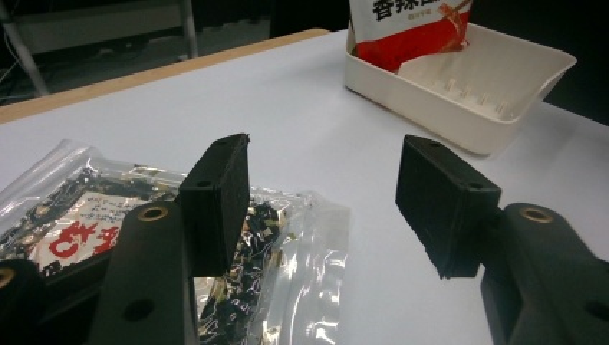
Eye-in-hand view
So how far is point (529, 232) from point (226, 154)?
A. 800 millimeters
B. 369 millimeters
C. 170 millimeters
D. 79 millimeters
D
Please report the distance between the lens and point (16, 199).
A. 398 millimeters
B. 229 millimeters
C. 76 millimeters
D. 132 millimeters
B
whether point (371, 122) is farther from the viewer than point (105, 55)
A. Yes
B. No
B
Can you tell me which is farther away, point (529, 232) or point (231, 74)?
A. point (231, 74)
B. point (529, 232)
A
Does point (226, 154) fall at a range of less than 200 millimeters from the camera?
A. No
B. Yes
B
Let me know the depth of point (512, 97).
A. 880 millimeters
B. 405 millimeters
B
